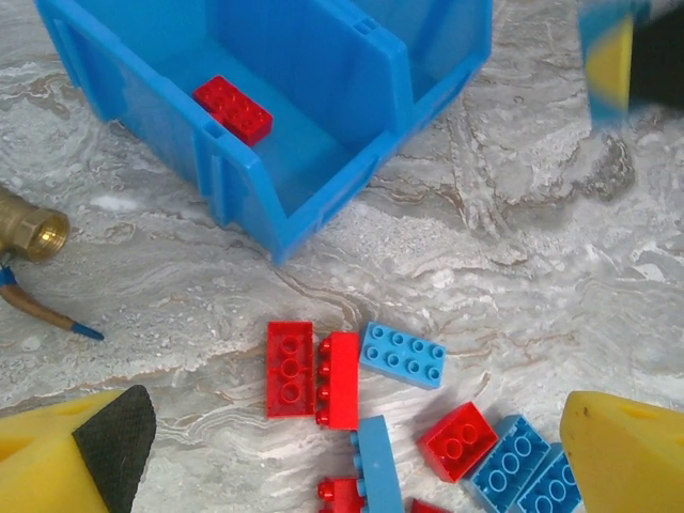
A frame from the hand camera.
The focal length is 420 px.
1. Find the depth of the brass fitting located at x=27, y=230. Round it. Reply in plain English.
That's 27 cm.
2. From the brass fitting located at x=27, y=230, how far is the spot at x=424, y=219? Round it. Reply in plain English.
Just about 30 cm.
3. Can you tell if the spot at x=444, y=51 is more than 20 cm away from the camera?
yes
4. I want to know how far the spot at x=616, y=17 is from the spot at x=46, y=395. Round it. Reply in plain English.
About 38 cm, straight-line.
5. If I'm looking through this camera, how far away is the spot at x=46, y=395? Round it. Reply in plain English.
I'd say 26 cm.
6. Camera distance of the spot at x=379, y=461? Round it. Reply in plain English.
Around 26 cm.
